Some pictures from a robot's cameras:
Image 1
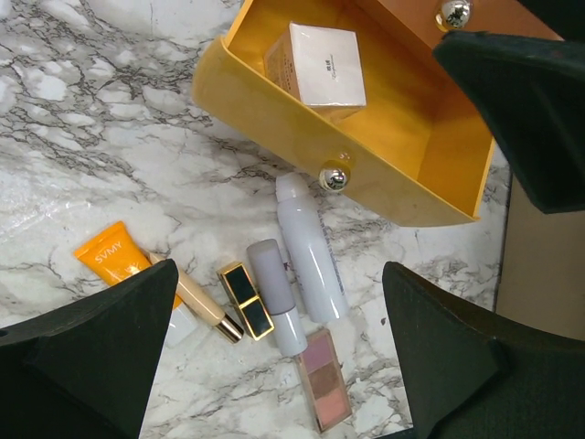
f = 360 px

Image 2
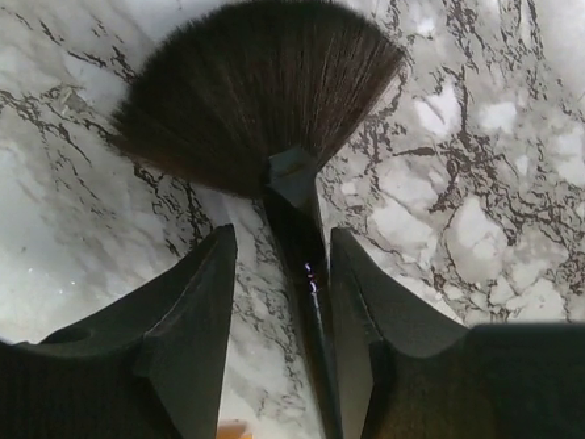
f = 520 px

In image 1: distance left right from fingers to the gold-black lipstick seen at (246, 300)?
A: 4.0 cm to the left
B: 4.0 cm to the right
A: 4.0 cm to the left

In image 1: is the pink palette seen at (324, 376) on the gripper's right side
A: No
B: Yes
B: Yes

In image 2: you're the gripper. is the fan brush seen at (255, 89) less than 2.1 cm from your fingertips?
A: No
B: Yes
A: No

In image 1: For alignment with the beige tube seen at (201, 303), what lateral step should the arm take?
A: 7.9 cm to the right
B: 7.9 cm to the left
B: 7.9 cm to the left

